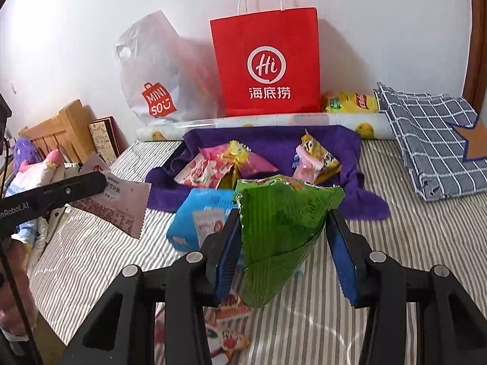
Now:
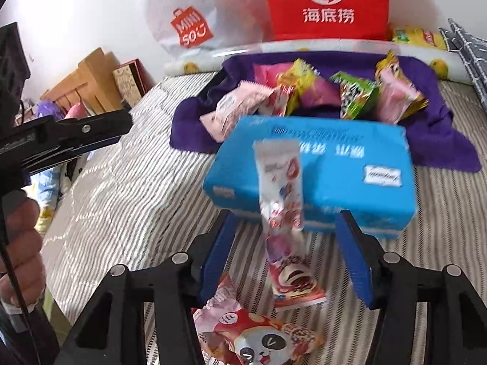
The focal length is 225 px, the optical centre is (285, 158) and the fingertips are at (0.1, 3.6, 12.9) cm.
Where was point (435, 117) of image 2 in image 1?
[344, 180]
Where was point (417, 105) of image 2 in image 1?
[333, 171]
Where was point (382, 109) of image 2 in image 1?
[297, 178]
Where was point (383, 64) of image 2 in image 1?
[304, 139]
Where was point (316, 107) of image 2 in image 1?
[252, 175]
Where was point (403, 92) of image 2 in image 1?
[311, 164]
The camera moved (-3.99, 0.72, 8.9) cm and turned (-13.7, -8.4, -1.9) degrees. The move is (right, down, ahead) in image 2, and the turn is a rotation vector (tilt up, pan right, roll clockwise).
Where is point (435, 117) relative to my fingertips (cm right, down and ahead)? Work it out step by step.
In image 1: (344, 180)
Lens distortion: too large to triangulate
Estimated depth ≈ 21.2 cm
Right of the camera ≈ 17.2 cm
Down from the camera ≈ -4.6 cm
Offset = (right, down, depth) - fingertips = (17.2, -4.6, 21.2) - (0.1, 3.6, 12.9) = (17.1, -8.2, 8.3) cm
Between the fingers? no
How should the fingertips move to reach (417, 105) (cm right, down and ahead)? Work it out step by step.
In image 1: (333, 171)
Lens distortion: too large to triangulate
Estimated depth ≈ 24.4 cm
Right of the camera ≈ 16.8 cm
Down from the camera ≈ -6.6 cm
Offset = (right, down, depth) - fingertips = (16.8, -6.6, 24.4) - (0.1, 3.6, 12.9) = (16.7, -10.2, 11.5) cm
Between the fingers? no
